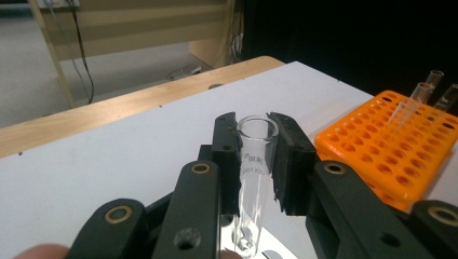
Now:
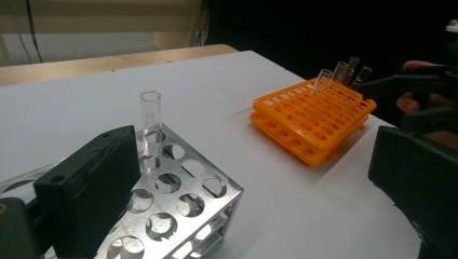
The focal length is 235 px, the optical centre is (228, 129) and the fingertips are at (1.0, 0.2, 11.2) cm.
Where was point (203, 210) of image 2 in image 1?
out of view
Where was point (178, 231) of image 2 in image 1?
out of view
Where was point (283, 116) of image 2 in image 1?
[355, 156]
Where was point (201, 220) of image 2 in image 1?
out of view
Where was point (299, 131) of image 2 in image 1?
[378, 177]
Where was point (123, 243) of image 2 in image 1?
out of view
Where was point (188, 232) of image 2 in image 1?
out of view
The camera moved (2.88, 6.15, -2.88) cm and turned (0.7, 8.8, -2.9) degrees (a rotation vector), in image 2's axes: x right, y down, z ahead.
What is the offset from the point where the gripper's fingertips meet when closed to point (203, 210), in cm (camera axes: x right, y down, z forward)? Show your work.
Same point in image 1: out of view, so can't triangulate
Depth by eye ≈ 15.7 cm
Right of the camera = (x − centre x) × depth / focal length = (203 − 228) × 15.7 / 235 = -1.7 cm
Down from the camera = (y − centre y) × depth / focal length = (210 − 129) × 15.7 / 235 = 5.4 cm
Offset = (right, down, depth) − fingertips = (-1.7, 5.4, 15.7) − (1.0, 0.2, 11.2) = (-2.7, 5.2, 4.5) cm
Between the fingers? no
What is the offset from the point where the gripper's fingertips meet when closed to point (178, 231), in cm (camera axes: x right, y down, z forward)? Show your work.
Same point in image 1: out of view, so can't triangulate
Depth by eye ≈ 14.2 cm
Right of the camera = (x − centre x) × depth / focal length = (178 − 228) × 14.2 / 235 = -3.0 cm
Down from the camera = (y − centre y) × depth / focal length = (231 − 129) × 14.2 / 235 = 6.2 cm
Offset = (right, down, depth) − fingertips = (-3.0, 6.2, 14.2) − (1.0, 0.2, 11.2) = (-4.0, 6.0, 3.0) cm
Between the fingers? no
